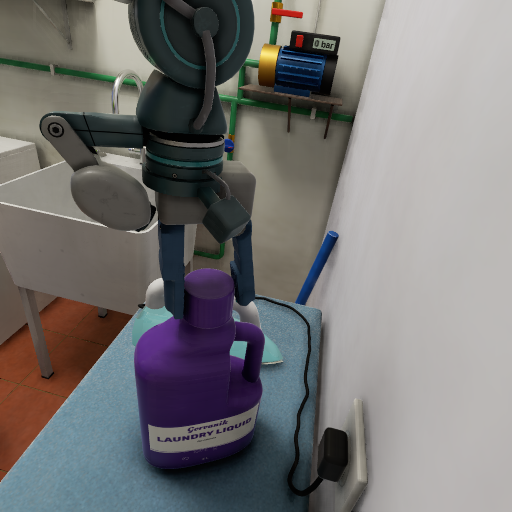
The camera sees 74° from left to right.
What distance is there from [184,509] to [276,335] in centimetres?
34.9

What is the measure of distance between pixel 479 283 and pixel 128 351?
595 millimetres

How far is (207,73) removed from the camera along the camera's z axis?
0.210 metres

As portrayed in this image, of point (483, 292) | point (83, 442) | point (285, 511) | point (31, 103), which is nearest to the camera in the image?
point (483, 292)

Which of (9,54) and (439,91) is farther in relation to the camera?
(9,54)

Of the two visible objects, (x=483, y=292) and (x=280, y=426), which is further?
(x=280, y=426)

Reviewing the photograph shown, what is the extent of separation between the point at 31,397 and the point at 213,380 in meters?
1.414

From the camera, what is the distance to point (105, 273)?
41.43 inches

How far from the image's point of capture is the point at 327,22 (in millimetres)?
1101

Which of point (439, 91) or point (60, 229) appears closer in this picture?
point (439, 91)

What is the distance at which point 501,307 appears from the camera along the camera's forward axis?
0.161 metres

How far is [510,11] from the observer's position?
0.217 metres

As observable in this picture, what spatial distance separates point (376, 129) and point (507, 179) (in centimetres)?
53.6

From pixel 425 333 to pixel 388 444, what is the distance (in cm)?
9.5

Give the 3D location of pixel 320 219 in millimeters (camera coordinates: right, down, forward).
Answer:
(277, -157, 1445)

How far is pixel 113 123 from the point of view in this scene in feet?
0.799

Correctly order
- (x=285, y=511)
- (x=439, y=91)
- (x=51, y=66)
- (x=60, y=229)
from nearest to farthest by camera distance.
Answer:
(x=439, y=91)
(x=285, y=511)
(x=60, y=229)
(x=51, y=66)

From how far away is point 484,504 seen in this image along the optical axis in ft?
0.470

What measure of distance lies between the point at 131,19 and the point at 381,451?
1.215 feet

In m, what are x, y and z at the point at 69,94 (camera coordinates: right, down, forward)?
(-0.778, -0.674, 1.404)

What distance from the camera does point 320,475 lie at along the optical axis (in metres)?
0.334

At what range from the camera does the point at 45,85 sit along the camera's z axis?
140.7 centimetres

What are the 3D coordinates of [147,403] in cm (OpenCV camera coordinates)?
(-12.5, 17.0, 38.8)
